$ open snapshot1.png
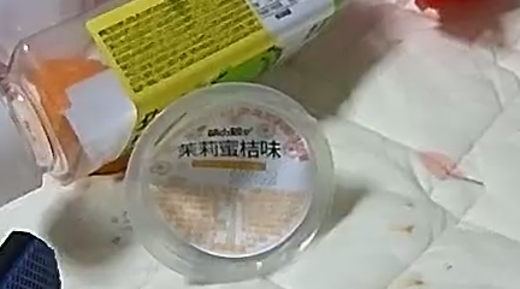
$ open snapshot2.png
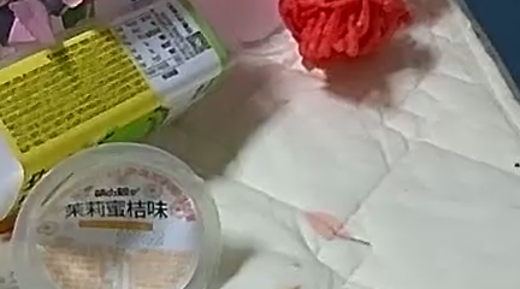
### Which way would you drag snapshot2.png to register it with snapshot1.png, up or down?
up

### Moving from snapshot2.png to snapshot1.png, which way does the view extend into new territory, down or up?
down

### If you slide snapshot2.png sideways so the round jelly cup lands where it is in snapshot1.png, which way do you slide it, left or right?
right

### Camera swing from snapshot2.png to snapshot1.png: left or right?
left

